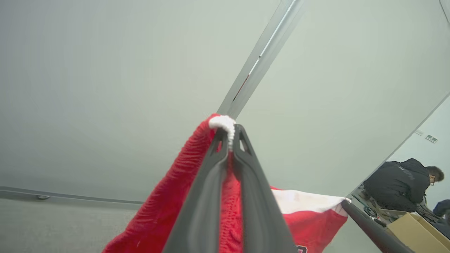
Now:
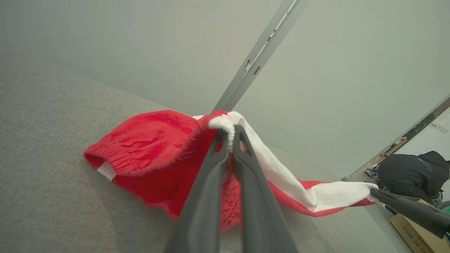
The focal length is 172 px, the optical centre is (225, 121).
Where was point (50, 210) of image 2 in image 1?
out of view
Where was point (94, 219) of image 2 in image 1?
out of view
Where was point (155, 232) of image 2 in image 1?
out of view
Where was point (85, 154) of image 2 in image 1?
out of view
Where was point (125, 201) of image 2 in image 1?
out of view
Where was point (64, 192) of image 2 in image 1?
out of view
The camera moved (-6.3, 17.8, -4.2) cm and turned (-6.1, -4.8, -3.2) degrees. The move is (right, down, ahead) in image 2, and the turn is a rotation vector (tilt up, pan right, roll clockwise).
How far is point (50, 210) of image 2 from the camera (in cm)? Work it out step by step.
Same point in image 1: out of view, so can't triangulate
Estimated depth ≈ 13.3 cm
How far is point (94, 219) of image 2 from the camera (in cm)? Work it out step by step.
Same point in image 1: out of view, so can't triangulate
Estimated depth ≈ 14.5 cm
